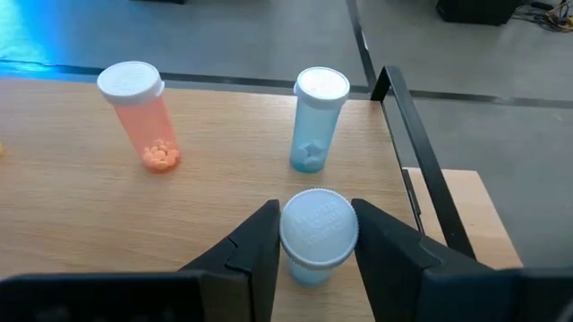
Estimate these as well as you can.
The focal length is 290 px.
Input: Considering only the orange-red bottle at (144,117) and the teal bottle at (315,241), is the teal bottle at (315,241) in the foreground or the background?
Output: The foreground.
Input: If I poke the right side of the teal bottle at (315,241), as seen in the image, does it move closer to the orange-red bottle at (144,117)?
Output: Yes.
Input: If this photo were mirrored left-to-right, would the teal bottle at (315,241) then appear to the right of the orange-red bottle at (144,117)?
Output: No.
